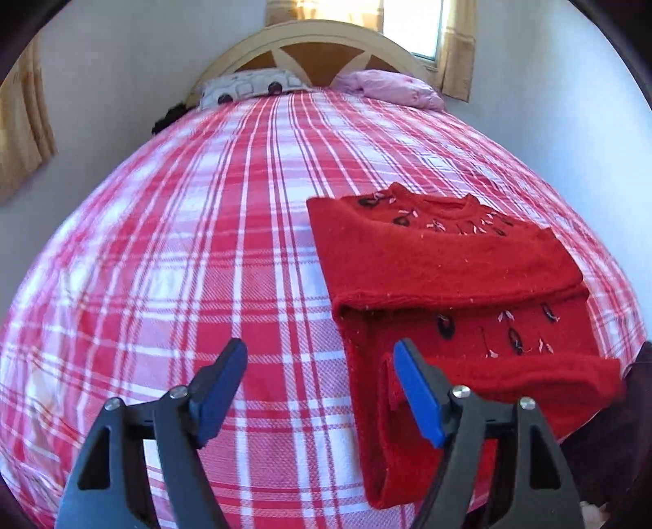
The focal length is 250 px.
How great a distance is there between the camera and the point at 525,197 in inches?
17.26

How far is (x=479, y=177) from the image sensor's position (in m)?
0.456

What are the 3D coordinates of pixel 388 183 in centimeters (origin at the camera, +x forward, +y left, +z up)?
(38.1, -11.4, 15.6)

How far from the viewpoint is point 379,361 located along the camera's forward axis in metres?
0.177

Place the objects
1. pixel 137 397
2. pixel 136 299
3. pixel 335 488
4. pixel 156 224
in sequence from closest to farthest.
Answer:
1. pixel 335 488
2. pixel 137 397
3. pixel 136 299
4. pixel 156 224

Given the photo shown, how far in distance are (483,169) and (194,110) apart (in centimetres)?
127.7

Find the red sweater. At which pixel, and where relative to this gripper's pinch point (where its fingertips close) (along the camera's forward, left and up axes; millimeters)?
(448, 277), offset (86, -124, 35)

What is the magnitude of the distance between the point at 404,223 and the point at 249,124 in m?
0.598

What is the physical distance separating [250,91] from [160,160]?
0.831m

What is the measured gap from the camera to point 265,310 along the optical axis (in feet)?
0.697

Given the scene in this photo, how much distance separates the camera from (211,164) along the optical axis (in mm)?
419

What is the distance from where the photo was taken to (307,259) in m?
0.256

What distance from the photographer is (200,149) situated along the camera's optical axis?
1.570ft

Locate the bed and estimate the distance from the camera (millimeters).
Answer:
(203, 252), 257 millimeters

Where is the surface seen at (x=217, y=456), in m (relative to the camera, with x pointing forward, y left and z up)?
(0.130, 0.071, -0.125)

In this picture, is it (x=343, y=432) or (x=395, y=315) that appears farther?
(x=395, y=315)

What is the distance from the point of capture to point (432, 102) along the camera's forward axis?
3.517ft

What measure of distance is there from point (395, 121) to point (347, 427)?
89.3 cm
